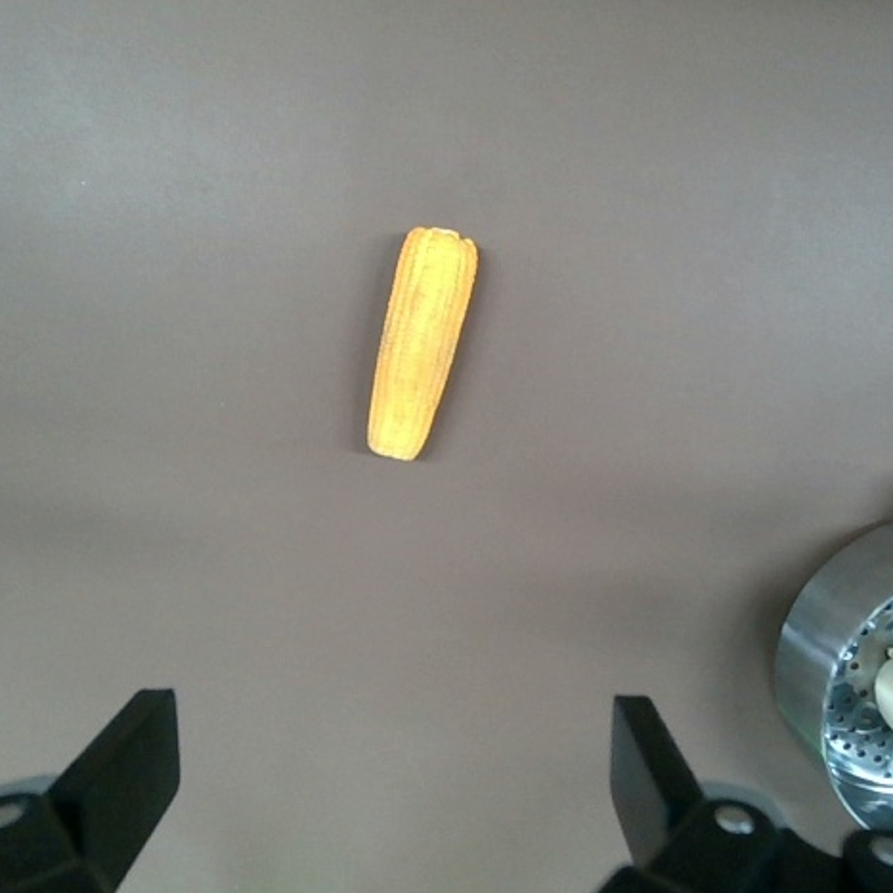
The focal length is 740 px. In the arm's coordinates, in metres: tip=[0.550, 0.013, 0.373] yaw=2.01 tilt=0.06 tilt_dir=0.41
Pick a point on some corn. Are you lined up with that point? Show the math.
Corn: at (435, 276)
Going straight down, the gripper lands at: (431, 436)
Offset right in the image ≈ 0.004 m
Offset up in the image ≈ 0.111 m
Image right, in the arm's axes = (cos(yaw), sin(yaw)) = (cos(2.01), sin(2.01)) = (-0.425, 0.905)
Image up, in the arm's axes = (-sin(yaw), cos(yaw)) = (-0.905, -0.425)
Move = offset right × image right + offset up × image up = 0.004 × (-0.425, 0.905) + 0.111 × (-0.905, -0.425) = (-0.102, -0.044) m
New position = tip + move = (0.550, 0.013) + (-0.102, -0.044) = (0.448, -0.031) m
Length of the move = √((-0.102)² + (-0.044)²) = 0.111 m
Lined up (within 0.02 m)? 0.111 ≥ 0.02, so no
